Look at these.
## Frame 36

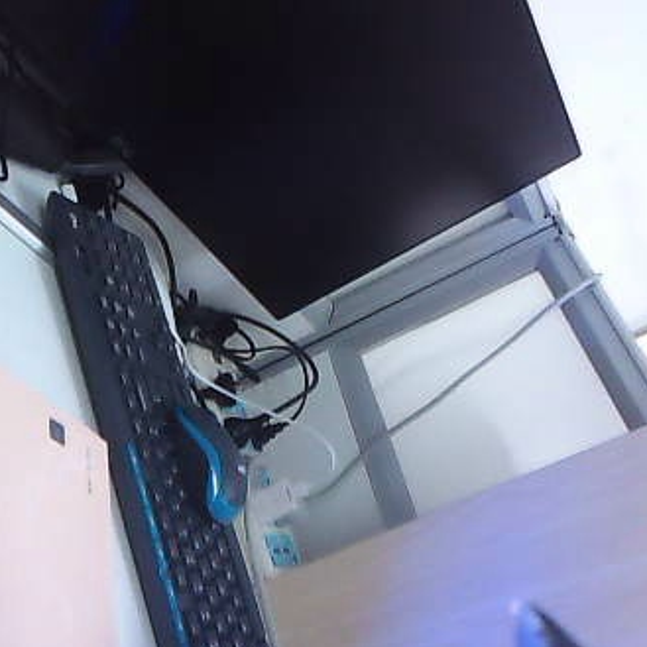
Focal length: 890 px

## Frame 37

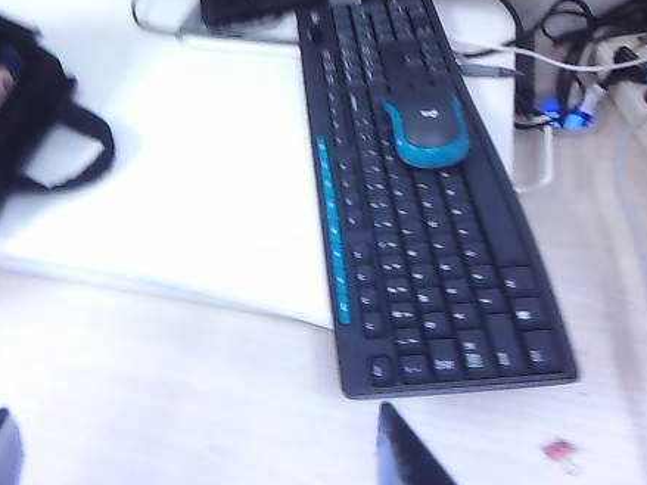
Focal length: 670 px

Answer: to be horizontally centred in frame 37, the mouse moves left.
